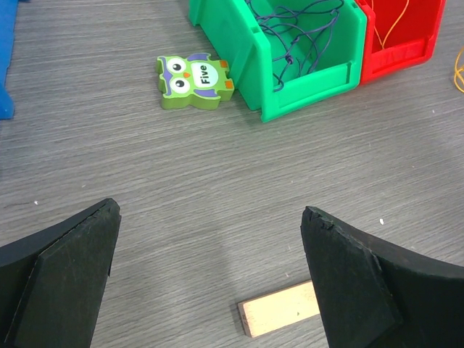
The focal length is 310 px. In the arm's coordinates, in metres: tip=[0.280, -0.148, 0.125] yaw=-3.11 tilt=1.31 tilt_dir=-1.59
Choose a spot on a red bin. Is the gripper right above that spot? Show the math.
Red bin: at (407, 51)
Spot straight below the gripper: (183, 256)
Offset right in the image ~ 0.230 m
Offset up in the image ~ 0.221 m
Image right, in the arm's axes = (cos(yaw), sin(yaw)) = (cos(-3.11), sin(-3.11)) = (-1.000, -0.032)
Image up, in the arm's axes = (-sin(yaw), cos(yaw)) = (0.032, -1.000)
Move = offset right * image right + offset up * image up = 0.230 * (-1.000, -0.032) + 0.221 * (0.032, -1.000) = (-0.223, -0.228) m
Target = tip + move = (0.280, -0.148) + (-0.223, -0.228) = (0.057, -0.376) m
Distance to move = sqrt((-0.223)**2 + (-0.228)**2) = 0.319 m
Lined up (within 0.02 m)? 0.319 >= 0.02, so no
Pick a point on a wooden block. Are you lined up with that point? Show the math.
Wooden block: at (280, 308)
Spot straight below the gripper: (183, 256)
Offset right in the image ~ 0.074 m
Offset up in the image ~ -0.038 m
Image right, in the arm's axes = (cos(yaw), sin(yaw)) = (cos(-3.11), sin(-3.11)) = (-1.000, -0.032)
Image up, in the arm's axes = (-sin(yaw), cos(yaw)) = (0.032, -1.000)
Move = offset right * image right + offset up * image up = 0.074 * (-1.000, -0.032) + (-0.038) * (0.032, -1.000) = (-0.075, 0.036) m
Target = tip + move = (0.280, -0.148) + (-0.075, 0.036) = (0.205, -0.112) m
Distance to move = sqrt((-0.075)**2 + 0.036**2) = 0.083 m
Lined up (within 0.02 m)? 0.083 >= 0.02, so no
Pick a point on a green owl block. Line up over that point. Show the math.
Green owl block: at (196, 85)
Spot straight below the gripper: (183, 256)
Offset right in the image ~ 0.002 m
Offset up in the image ~ 0.152 m
Image right, in the arm's axes = (cos(yaw), sin(yaw)) = (cos(-3.11), sin(-3.11)) = (-1.000, -0.032)
Image up, in the arm's axes = (-sin(yaw), cos(yaw)) = (0.032, -1.000)
Move = offset right * image right + offset up * image up = 0.002 * (-1.000, -0.032) + 0.152 * (0.032, -1.000) = (0.003, -0.152) m
Target = tip + move = (0.280, -0.148) + (0.003, -0.152) = (0.283, -0.300) m
Distance to move = sqrt(0.003**2 + (-0.152)**2) = 0.152 m
Already lined up (within 0.02 m)? 0.152 >= 0.02, so no
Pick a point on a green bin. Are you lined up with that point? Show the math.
Green bin: at (246, 47)
Spot straight below the gripper: (183, 256)
Offset right in the image ~ 0.039 m
Offset up in the image ~ 0.165 m
Image right, in the arm's axes = (cos(yaw), sin(yaw)) = (cos(-3.11), sin(-3.11)) = (-1.000, -0.032)
Image up, in the arm's axes = (-sin(yaw), cos(yaw)) = (0.032, -1.000)
Move = offset right * image right + offset up * image up = 0.039 * (-1.000, -0.032) + 0.165 * (0.032, -1.000) = (-0.034, -0.166) m
Target = tip + move = (0.280, -0.148) + (-0.034, -0.166) = (0.246, -0.314) m
Distance to move = sqrt((-0.034)**2 + (-0.166)**2) = 0.169 m
Lined up (within 0.02 m)? 0.169 >= 0.02, so no
